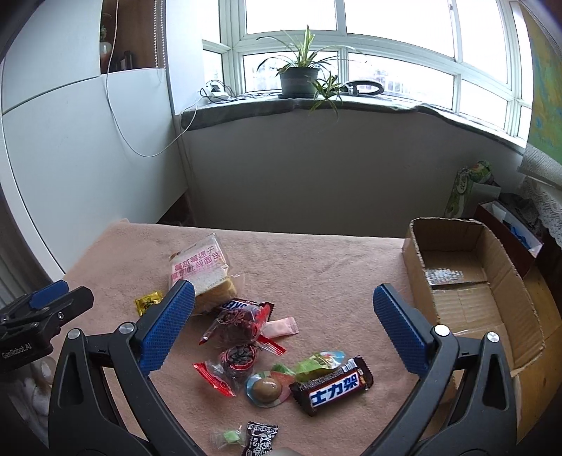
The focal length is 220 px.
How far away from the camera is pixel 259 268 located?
12.33 inches

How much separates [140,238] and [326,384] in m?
0.421

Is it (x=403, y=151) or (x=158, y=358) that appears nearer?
(x=158, y=358)

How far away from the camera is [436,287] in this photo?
245 mm

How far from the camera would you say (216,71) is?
1052 mm

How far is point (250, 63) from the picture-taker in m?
1.163

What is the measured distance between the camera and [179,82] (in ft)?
2.135

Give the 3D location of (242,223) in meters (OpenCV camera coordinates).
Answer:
(-0.167, 0.005, 0.919)

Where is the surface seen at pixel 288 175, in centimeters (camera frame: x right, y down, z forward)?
(2.2, -16.6, 76.3)

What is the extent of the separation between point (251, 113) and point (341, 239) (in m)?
0.527

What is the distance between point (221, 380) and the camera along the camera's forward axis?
0.532ft

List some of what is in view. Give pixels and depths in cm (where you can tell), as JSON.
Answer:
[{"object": "round egg snack", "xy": [267, 389], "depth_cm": 15.9}, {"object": "dark chocolate bar", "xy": [331, 384], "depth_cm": 15.7}, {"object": "small black packet", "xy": [261, 436]}, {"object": "red-brown box", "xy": [506, 228]}, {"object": "potted plant", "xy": [298, 80], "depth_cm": 61.1}, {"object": "open cardboard box", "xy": [470, 291]}]

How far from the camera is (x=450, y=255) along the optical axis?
11.27 inches

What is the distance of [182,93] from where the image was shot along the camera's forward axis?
689mm

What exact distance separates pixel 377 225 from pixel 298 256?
2.069ft

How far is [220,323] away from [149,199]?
58.9 cm

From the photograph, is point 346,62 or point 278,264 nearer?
point 278,264

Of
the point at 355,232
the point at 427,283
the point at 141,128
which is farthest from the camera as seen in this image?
the point at 355,232
